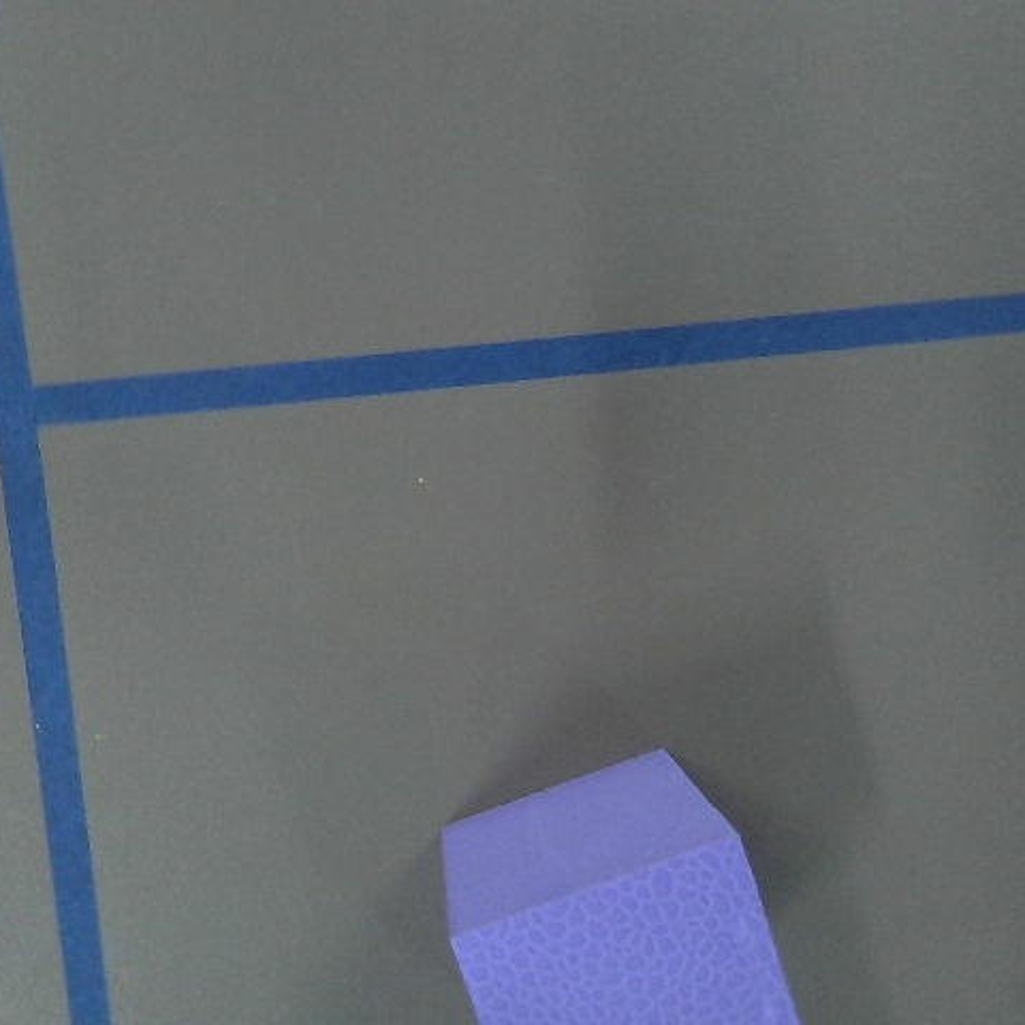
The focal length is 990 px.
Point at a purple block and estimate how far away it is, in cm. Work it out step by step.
Position in the image: (620, 910)
Opposite edges: (460, 970), (753, 879)
Size in pixels = sqrt((753 - 460)**2 + (970 - 879)**2) = 307 px
Real size ~ 6.1 cm
Depth = focal length * real size / size in pixels = 990 * 6.1 / 307 = 19.7 cm
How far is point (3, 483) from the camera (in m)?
0.242
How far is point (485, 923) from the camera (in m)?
0.196
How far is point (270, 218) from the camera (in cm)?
24.1
